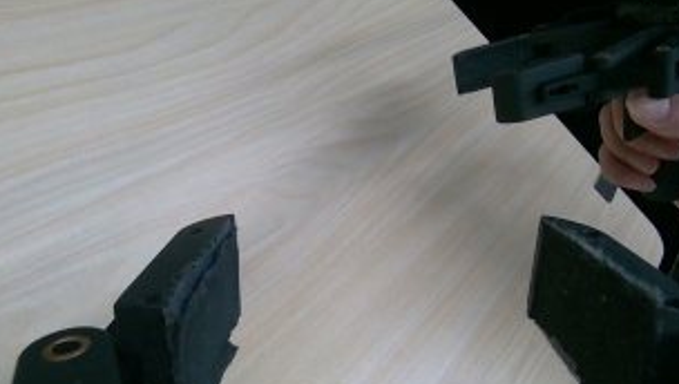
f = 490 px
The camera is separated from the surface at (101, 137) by 24.9 cm.
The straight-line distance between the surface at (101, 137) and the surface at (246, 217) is 8.3 cm.
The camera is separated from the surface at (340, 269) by 27.5 cm.
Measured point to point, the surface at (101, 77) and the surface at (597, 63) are 24.8 cm apart.
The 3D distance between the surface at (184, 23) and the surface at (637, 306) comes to 31.0 cm.
